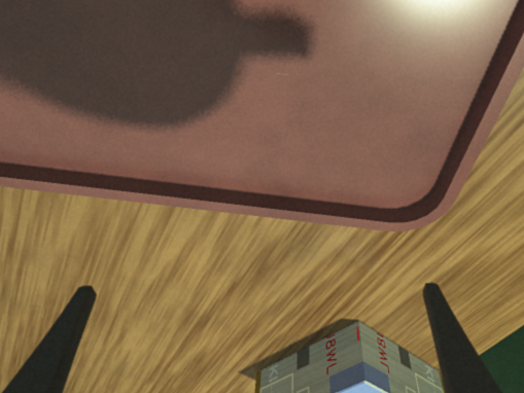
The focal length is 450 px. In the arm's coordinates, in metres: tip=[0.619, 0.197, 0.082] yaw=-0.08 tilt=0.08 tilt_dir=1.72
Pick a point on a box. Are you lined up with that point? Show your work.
Box: pixel (350, 389)
Spot straight below the gripper: (278, 94)
Error right in the image ≈ 0.041 m
Error up in the image ≈ -0.191 m
Image right, in the arm's axes = (cos(yaw), sin(yaw)) = (cos(-0.08), sin(-0.08)) = (0.997, -0.080)
Image up, in the arm's axes = (-sin(yaw), cos(yaw)) = (0.080, 0.997)
Move = error right × image right + error up × image up = 0.041 × (0.997, -0.080) + (-0.191) × (0.080, 0.997) = (0.026, -0.194) m
New position = tip + move = (0.619, 0.197) + (0.026, -0.194) = (0.645, 0.003) m
Length of the move = √(0.026² + (-0.194)²) = 0.196 m
Lined up (within 0.02 m)? 0.196 ≥ 0.02, so no
